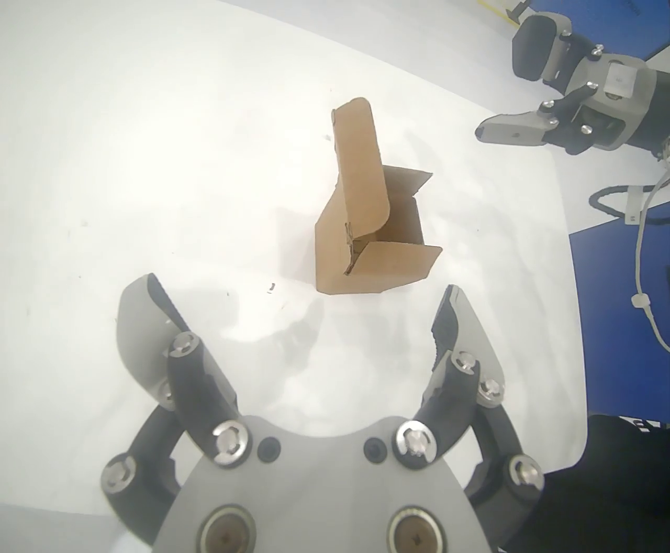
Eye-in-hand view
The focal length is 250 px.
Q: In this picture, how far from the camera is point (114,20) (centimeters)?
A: Approximately 26.5cm.
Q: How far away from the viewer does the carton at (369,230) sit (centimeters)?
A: That's 11.8cm.
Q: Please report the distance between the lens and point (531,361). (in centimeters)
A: 34.8cm or so.
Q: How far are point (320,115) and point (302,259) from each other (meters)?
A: I'd say 0.200m.
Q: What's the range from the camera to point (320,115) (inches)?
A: I'd say 12.8in.
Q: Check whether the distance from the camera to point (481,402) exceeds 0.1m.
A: No
